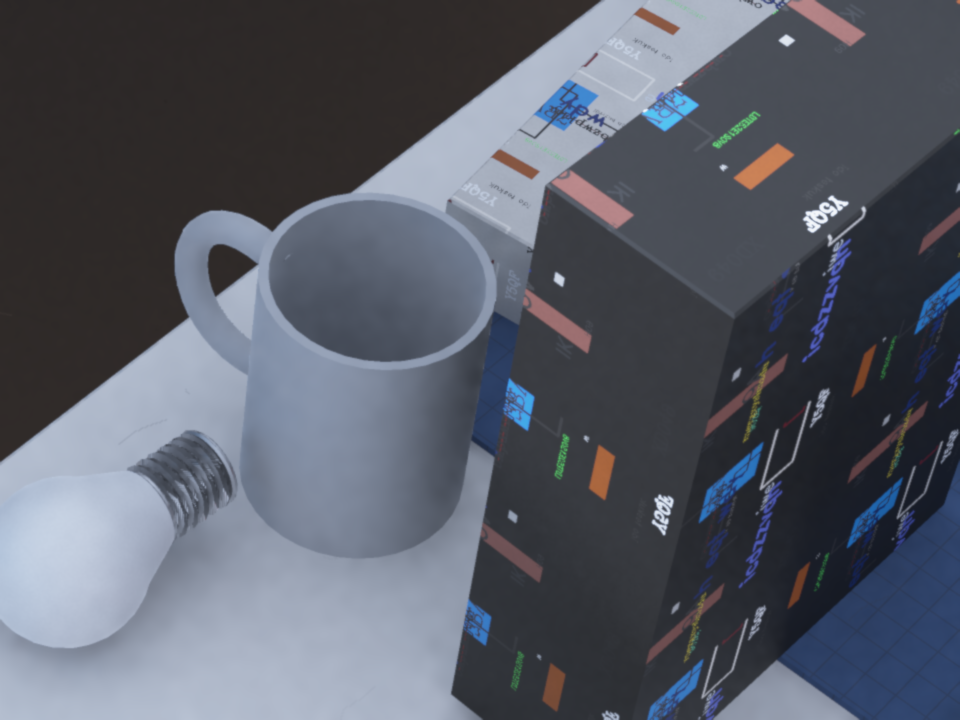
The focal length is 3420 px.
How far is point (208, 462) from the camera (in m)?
1.005
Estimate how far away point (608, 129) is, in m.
1.108
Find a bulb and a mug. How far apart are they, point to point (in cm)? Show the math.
Bulb: pixel (102, 539), depth ≈ 96.7 cm
Mug: pixel (335, 414), depth ≈ 98.3 cm
Offset across the image ≈ 7.4 cm
Depth offset = 98.3 − 96.7 = 1.6 cm
Straight-line distance = √(offset across the image² + depth offset²) = √(7.4² + 1.6²) = 7.6 cm
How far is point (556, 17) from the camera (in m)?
1.824
